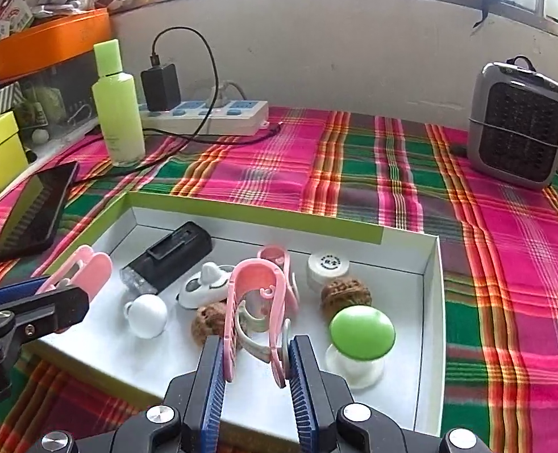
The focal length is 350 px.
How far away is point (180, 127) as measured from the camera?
0.449 metres

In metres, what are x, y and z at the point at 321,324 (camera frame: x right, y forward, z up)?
(0.026, 0.201, -0.058)

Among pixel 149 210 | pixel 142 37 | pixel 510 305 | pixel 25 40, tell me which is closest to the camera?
pixel 510 305

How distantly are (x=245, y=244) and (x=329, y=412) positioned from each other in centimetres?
19.4

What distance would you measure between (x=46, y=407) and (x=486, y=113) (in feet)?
1.502

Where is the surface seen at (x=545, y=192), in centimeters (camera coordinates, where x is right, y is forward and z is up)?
(32.7, 33.6, 5.1)

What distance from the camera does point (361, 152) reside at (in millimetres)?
391

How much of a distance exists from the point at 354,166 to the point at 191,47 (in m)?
0.415

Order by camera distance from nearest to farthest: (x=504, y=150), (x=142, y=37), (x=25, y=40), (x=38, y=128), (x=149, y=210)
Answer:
1. (x=149, y=210)
2. (x=504, y=150)
3. (x=25, y=40)
4. (x=38, y=128)
5. (x=142, y=37)

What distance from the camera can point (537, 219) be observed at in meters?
0.289

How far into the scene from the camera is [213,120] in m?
0.434

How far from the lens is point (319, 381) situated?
0.282ft

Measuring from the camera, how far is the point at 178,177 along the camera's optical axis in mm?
352

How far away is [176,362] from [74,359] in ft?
0.194

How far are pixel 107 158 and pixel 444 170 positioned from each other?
418 millimetres

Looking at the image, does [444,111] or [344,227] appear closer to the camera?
[344,227]

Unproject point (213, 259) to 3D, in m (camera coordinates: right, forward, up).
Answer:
(-0.047, 0.249, -0.024)

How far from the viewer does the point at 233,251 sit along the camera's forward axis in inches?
10.01

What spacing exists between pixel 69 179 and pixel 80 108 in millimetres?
299

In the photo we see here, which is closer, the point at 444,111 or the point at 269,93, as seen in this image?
the point at 444,111

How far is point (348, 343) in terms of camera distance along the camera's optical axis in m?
0.157

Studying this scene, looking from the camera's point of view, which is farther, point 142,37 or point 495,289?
point 142,37

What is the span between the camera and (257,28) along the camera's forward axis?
53.5cm
